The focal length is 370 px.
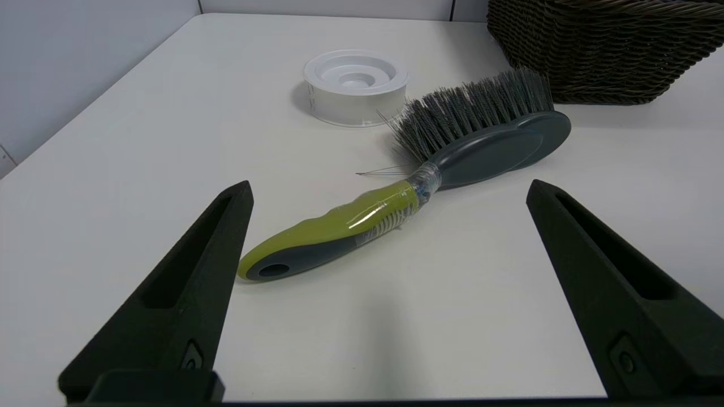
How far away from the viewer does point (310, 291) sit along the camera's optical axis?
209 millimetres

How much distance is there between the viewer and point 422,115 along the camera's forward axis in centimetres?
28.9

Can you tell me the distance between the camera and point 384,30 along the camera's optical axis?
21.63 inches

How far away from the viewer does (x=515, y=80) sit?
290mm

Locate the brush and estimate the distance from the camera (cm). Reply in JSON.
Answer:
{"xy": [452, 146], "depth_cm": 25.9}

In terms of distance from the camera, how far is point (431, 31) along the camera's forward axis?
550 millimetres

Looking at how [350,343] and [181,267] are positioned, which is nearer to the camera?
[181,267]

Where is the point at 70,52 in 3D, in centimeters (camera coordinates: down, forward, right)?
(-14.9, 34.5, -28.3)

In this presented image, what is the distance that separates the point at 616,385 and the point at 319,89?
0.304m

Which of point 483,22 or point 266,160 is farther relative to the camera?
point 483,22

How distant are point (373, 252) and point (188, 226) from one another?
12.6cm

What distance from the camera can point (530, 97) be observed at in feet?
0.929

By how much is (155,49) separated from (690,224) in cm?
59.5

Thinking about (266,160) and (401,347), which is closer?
(401,347)

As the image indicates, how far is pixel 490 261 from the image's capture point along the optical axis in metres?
0.228

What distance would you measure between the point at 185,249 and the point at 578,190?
0.935 ft

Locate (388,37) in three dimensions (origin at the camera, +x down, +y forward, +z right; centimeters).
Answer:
(-24.7, 52.5, 3.1)

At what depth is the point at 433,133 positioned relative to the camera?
0.276 metres
